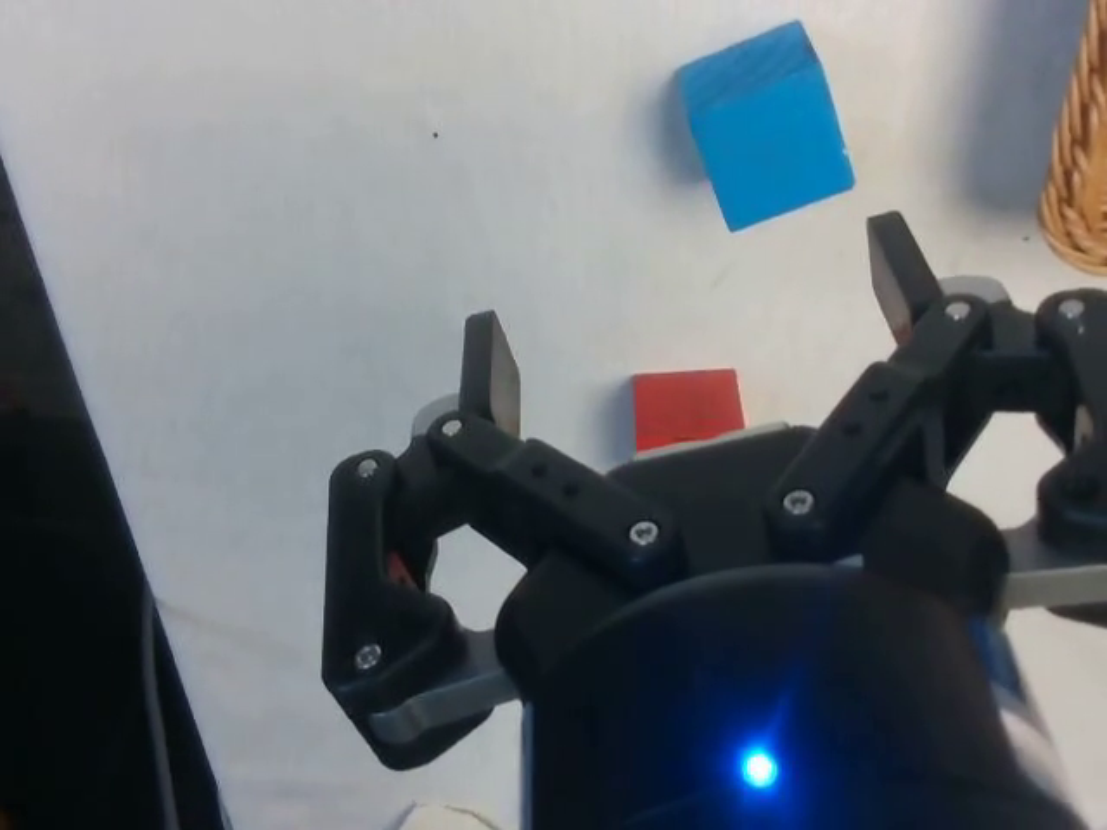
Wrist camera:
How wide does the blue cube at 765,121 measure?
I'd put it at 4.8 cm.

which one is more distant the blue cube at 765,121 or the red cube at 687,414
I think the red cube.

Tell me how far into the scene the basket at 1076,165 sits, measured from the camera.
It's roughly 37.2 cm from the lens.

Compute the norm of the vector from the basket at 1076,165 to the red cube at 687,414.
About 18.4 cm.

